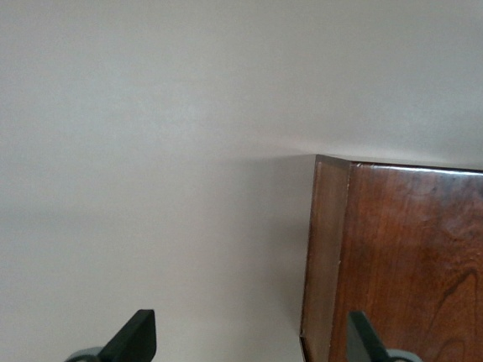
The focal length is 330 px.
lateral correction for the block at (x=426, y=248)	right
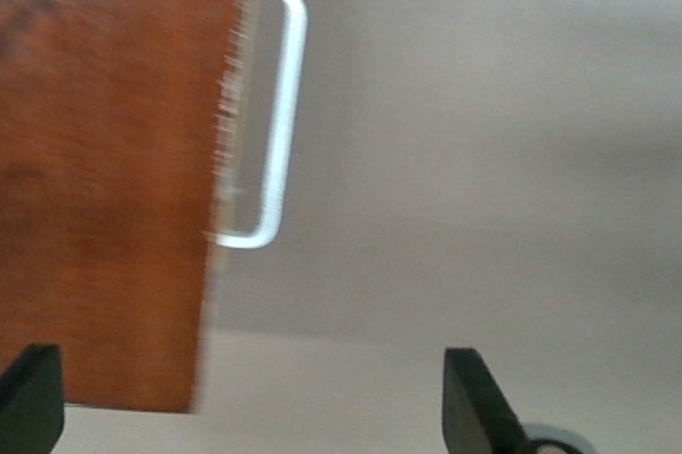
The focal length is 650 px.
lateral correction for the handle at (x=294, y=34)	right
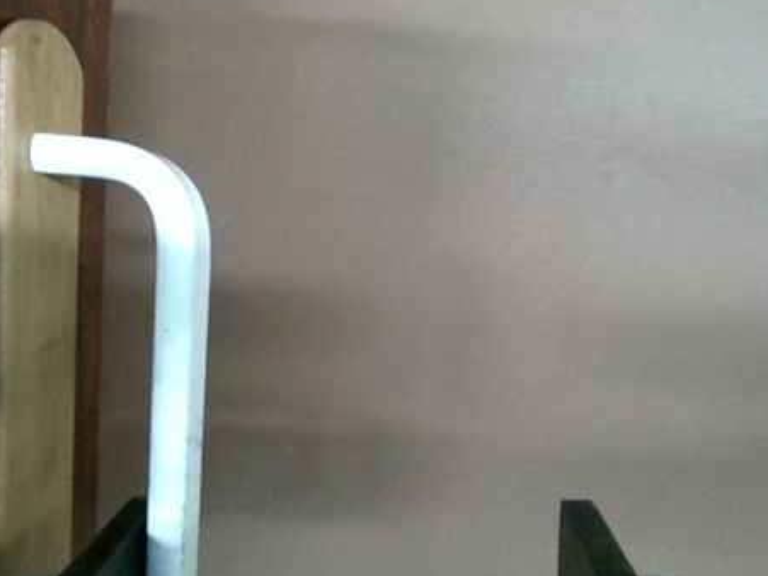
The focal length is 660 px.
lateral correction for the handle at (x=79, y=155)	left
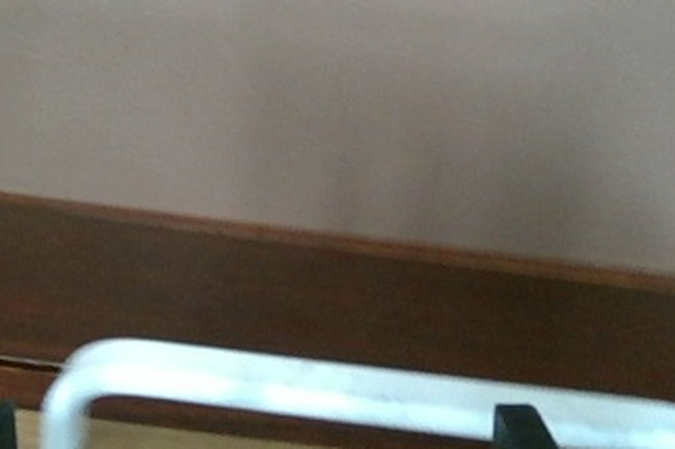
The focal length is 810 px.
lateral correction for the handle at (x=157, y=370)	left
